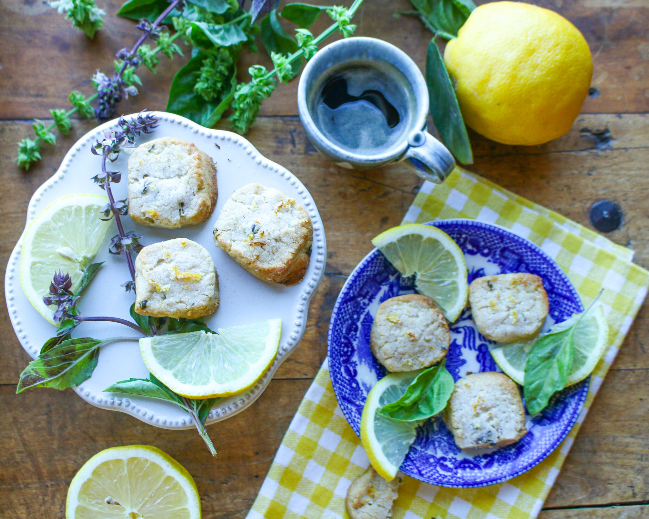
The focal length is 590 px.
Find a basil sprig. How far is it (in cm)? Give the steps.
Position in the image: (65, 364)
Edges: (16, 391), (136, 339)
Size in the image = sqrt((136 - 16)^2 + (391 - 339)^2) = 131 px
Real size: about 6.5 cm
Distance = focal length * real size / size in the image = 590 * 6.5 / 131 = 29.3 cm
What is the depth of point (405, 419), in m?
0.32
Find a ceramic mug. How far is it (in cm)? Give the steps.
Position in the image: (411, 110)
Edges: (315, 55), (448, 174)
Size in the image = sqrt((448 - 315)^2 + (174 - 55)^2) = 178 px
Real size: about 9.8 cm
Distance = focal length * real size / size in the image = 590 * 9.8 / 178 = 32.5 cm
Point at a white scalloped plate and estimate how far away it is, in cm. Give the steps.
Position in the image: (113, 272)
Edges: (17, 397), (290, 174)
Size in the image = sqrt((290 - 17)^2 + (397 - 174)^2) = 353 px
Real size: about 18.2 cm
Distance = focal length * real size / size in the image = 590 * 18.2 / 353 = 30.4 cm
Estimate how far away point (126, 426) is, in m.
0.36
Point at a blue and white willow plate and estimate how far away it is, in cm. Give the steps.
Position in the image: (460, 357)
Edges: (378, 250), (509, 478)
Size in the image = sqrt((509 - 378)^2 + (478 - 250)^2) = 263 px
Real size: about 15.3 cm
Distance = focal length * real size / size in the image = 590 * 15.3 / 263 = 34.3 cm
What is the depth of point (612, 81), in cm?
37.4
